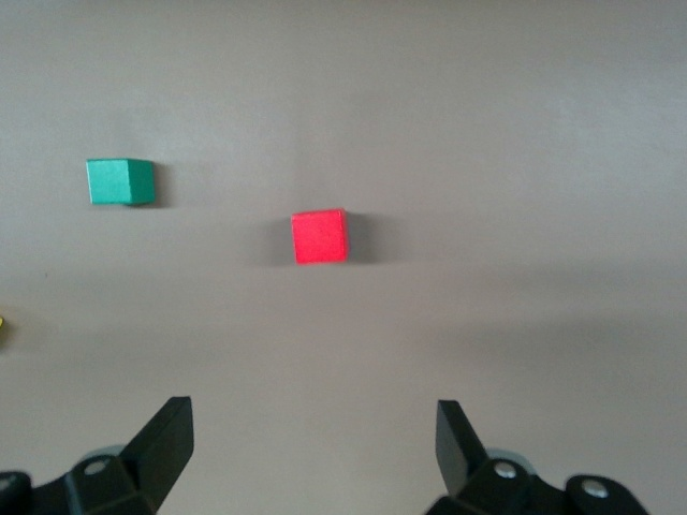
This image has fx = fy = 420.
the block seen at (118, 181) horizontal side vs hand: left
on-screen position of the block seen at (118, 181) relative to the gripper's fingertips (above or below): above
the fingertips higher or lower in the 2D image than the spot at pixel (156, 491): higher
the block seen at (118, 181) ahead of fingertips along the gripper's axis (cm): 30.7
